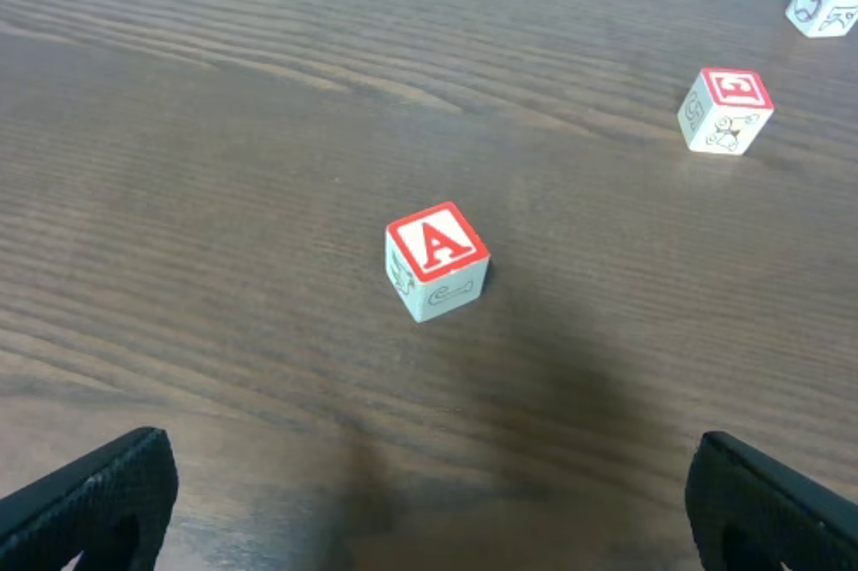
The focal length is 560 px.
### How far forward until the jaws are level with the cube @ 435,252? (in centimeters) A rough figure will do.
That'd be 12 cm.

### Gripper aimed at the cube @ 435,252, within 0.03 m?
yes

